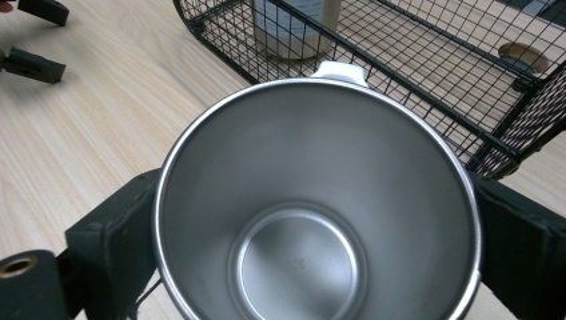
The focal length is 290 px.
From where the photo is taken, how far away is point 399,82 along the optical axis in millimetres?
154

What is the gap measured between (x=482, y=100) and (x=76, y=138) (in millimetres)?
375

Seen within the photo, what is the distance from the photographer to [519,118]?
253 mm

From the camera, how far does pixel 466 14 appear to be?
347 millimetres

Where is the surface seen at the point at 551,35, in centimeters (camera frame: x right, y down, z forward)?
(30.8, -14.2, 33.0)

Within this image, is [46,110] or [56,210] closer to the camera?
[56,210]

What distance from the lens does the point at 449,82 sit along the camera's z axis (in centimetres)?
28.6

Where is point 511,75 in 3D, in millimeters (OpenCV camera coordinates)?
(232, -86, 291)

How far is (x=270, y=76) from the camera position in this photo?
29.0 cm

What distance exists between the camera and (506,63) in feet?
0.960

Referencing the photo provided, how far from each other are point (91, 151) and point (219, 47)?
0.536 feet

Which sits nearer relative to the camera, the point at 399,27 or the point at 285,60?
the point at 285,60

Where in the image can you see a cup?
(314, 200)

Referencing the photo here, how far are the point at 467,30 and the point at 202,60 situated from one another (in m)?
0.303

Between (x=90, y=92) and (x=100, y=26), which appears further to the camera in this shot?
(x=100, y=26)

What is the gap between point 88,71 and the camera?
0.980 ft

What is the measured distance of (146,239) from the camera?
0.070 meters

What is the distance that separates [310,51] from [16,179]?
27.7 cm
